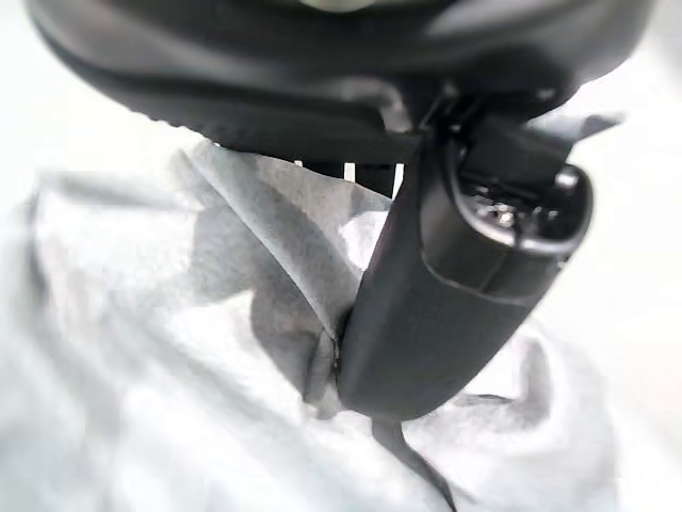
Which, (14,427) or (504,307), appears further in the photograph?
(14,427)

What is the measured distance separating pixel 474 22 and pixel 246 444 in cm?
13.2

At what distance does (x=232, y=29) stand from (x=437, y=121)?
0.03 m

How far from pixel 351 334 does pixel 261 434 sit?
61 millimetres

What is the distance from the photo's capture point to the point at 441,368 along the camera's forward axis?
72mm

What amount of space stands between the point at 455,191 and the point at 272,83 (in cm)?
3.5

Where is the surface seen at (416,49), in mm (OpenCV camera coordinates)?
(8, -31, 46)

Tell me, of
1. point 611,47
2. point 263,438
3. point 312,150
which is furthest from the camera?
point 263,438

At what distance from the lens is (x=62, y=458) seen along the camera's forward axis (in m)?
0.12

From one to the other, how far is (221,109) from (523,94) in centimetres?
5.3

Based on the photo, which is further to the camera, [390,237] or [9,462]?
[9,462]

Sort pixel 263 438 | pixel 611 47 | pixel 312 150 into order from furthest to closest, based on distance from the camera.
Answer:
1. pixel 263 438
2. pixel 312 150
3. pixel 611 47

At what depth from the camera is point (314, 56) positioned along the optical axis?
0.05 m

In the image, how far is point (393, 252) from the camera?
6.1 centimetres

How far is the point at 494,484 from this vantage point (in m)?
0.12

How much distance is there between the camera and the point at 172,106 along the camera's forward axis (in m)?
0.06

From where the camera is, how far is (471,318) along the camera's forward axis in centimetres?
5.9

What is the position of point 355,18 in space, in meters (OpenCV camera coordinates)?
(0.000, -0.034, 0.045)

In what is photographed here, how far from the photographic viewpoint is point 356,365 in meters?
0.08

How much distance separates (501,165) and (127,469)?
16.0cm

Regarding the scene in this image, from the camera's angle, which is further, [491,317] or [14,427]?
[14,427]

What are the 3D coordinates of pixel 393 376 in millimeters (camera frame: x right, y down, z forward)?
(9, 26, 78)

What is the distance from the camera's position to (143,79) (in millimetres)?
55
